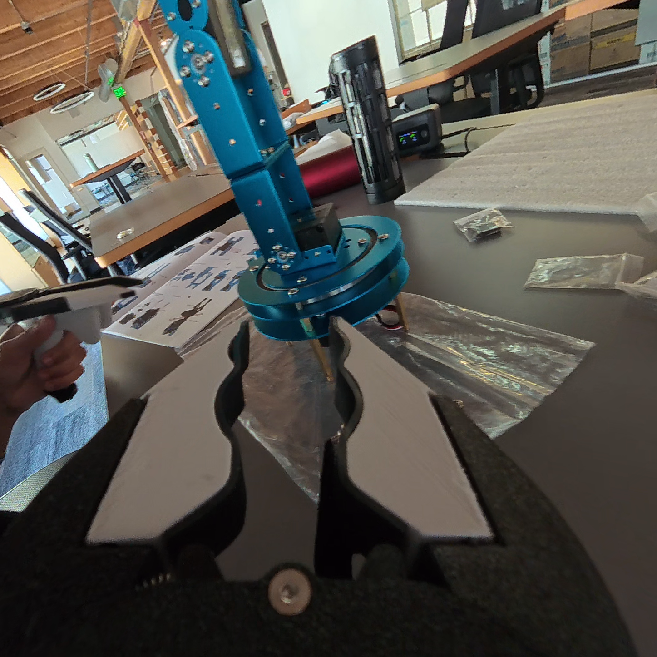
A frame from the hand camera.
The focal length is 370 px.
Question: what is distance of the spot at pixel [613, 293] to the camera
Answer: 9.9 inches

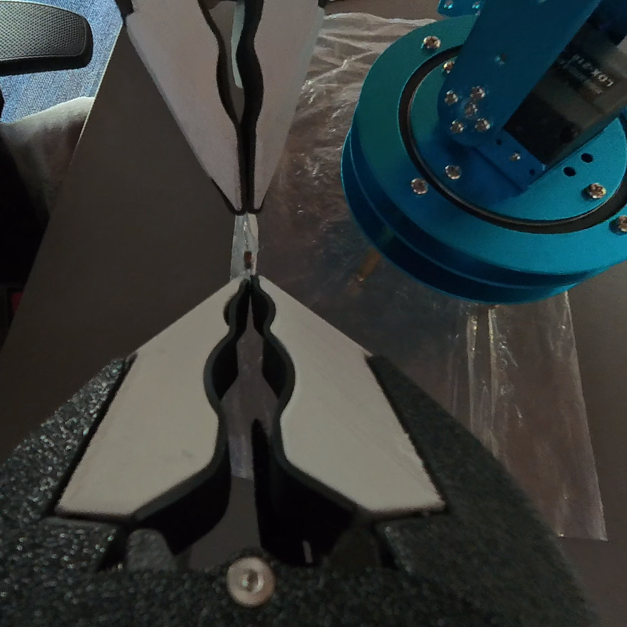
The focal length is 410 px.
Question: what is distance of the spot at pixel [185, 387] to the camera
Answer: 3.3 inches

